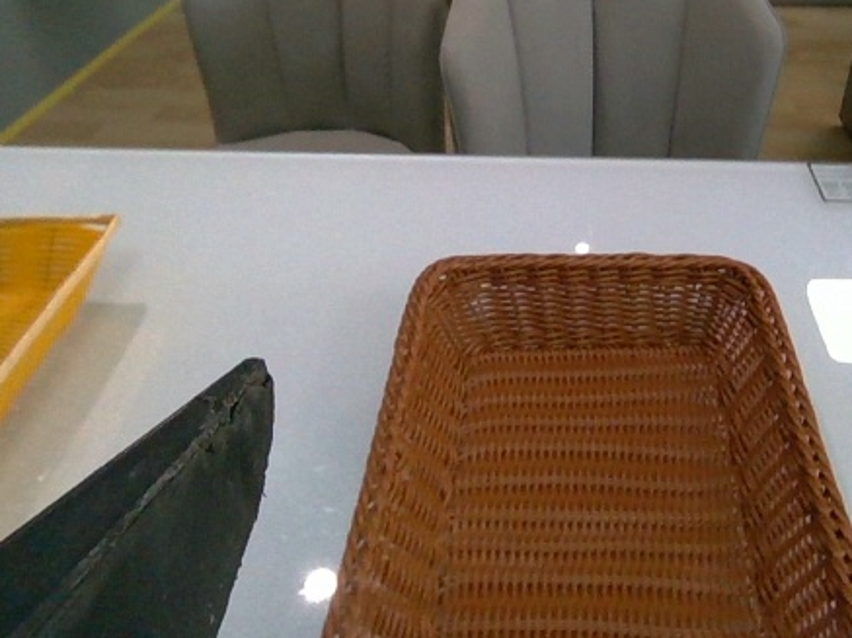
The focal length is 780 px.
How far would my fingertips travel in a straight line to get to the basket at <589, 278>? No need to be exact. Tell me briefly.
The distance from the fingertips to the basket at <589, 278> is 17 in.
